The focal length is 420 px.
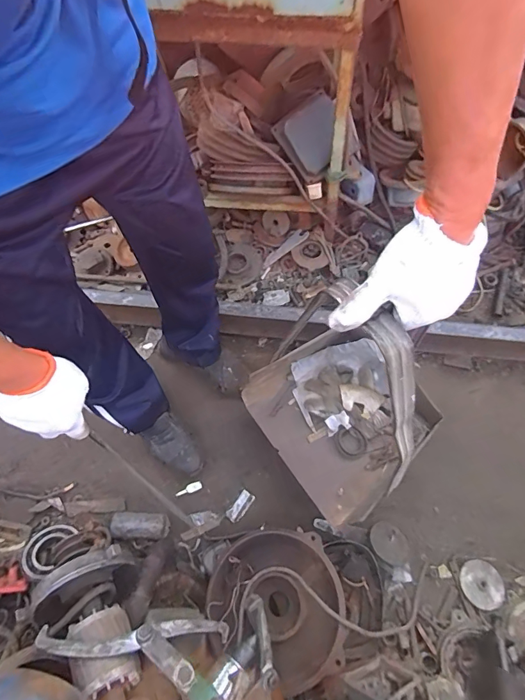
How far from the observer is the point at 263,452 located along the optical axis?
104.8cm

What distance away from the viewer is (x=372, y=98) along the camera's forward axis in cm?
107.9

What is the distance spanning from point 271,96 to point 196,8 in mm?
410

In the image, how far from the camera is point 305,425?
935 mm

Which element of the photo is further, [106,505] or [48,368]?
[106,505]

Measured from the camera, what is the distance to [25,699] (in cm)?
57.0

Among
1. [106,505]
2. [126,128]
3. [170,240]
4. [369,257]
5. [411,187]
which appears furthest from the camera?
[369,257]

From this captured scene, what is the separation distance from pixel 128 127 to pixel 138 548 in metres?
0.82

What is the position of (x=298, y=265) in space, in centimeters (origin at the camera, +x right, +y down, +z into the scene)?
(10.2, -24.4, 119.6)

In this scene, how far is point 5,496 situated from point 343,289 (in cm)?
96.9

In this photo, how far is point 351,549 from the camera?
889 mm

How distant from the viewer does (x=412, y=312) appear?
378mm

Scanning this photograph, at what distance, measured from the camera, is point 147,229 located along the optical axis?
2.119 ft

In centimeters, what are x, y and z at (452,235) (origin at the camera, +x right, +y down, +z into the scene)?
(15.5, -9.3, 33.9)

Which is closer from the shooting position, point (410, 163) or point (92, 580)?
point (92, 580)

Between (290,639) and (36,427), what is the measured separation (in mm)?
631

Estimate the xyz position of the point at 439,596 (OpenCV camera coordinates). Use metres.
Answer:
(0.380, 0.528, 0.891)

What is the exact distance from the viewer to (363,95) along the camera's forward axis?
1.08m

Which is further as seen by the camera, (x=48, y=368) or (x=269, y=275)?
(x=269, y=275)

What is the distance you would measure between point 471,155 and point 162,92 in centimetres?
40.7

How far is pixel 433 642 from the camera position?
84.6cm

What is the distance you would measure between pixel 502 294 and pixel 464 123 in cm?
101.3

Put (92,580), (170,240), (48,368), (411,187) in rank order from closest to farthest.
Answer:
(48,368) → (170,240) → (92,580) → (411,187)
